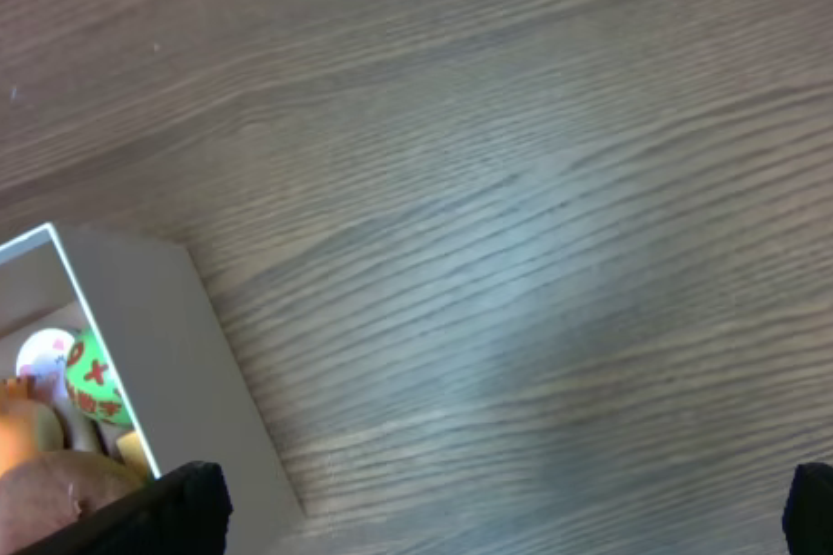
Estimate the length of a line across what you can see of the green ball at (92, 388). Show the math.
Actual size ≈ 4.4 cm
Edges: (74, 342), (105, 421)
Apparent size = sqrt((105 - 74)^2 + (421 - 342)^2) = 85 px
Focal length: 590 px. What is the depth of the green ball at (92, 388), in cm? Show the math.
Distance from the camera = focal length * actual size / apparent size = 590 * 4.4 / 85 = 30.5 cm
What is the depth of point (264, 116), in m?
0.365
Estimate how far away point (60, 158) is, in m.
0.374
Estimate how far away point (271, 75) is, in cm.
36.6
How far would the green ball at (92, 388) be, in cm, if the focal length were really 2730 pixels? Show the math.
Distance from the camera = focal length * actual size / apparent size = 2730 * 4.4 / 85 = 141.3 cm
